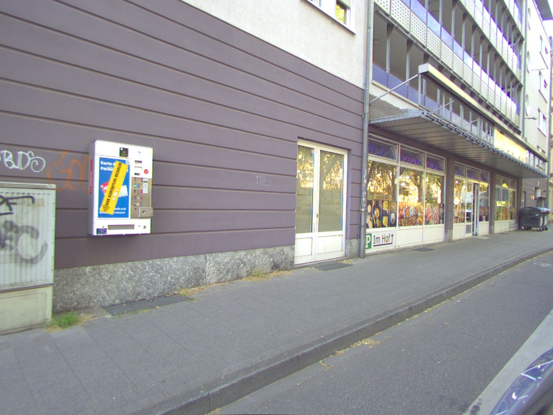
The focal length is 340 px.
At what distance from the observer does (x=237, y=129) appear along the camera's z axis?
17.9 ft

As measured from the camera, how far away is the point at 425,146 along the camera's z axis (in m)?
11.1

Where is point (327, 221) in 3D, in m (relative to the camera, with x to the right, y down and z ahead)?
(1.11, 0.29, 7.63)

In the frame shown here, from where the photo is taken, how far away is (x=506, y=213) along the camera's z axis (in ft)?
64.9

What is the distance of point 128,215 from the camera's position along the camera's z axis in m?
3.94

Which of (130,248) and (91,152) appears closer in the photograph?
(91,152)

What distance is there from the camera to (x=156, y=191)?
4.47m

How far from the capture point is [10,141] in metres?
3.29

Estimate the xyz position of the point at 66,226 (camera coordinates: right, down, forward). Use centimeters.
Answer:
(-234, 20, 370)

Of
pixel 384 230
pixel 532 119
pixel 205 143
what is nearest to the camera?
pixel 205 143

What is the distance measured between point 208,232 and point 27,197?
2.43 meters

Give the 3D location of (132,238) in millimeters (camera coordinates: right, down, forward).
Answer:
(-1819, 380, 4240)

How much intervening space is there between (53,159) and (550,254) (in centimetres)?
1395

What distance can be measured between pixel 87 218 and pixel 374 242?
7.07 metres

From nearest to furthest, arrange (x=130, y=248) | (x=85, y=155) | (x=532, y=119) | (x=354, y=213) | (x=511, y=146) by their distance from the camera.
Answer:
(x=85, y=155)
(x=130, y=248)
(x=354, y=213)
(x=511, y=146)
(x=532, y=119)

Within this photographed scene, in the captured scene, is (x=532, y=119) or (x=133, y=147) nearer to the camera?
(x=133, y=147)

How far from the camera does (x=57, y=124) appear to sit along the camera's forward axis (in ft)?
11.8

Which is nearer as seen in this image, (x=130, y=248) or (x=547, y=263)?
(x=130, y=248)

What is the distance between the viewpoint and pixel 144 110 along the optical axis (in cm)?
435

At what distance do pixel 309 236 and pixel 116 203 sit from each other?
4.16 metres

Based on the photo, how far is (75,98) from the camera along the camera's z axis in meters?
3.74

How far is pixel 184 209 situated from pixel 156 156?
0.81m

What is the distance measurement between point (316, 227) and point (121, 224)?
4307mm
